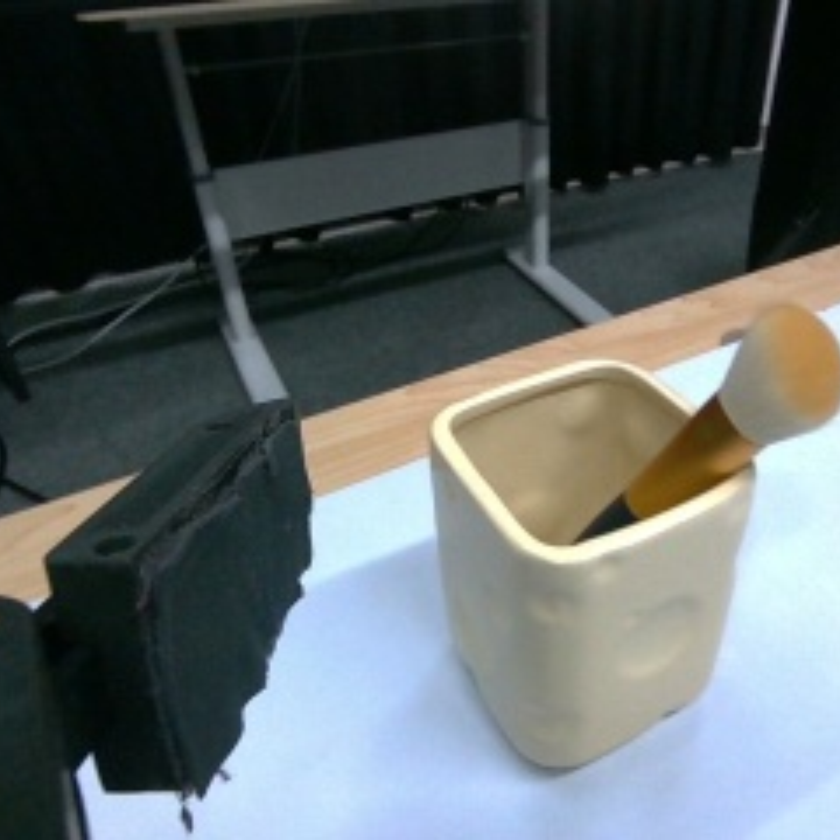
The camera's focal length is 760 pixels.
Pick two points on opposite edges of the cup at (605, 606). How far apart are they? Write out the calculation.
Actual size ≈ 13.3 cm
Endpoints: (581, 362), (619, 745)
Size in the image = √((619 − 581)² + (745 − 362)²) = 385 px
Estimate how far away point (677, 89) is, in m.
2.429
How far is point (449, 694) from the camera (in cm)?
29.1
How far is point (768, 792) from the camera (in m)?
0.258
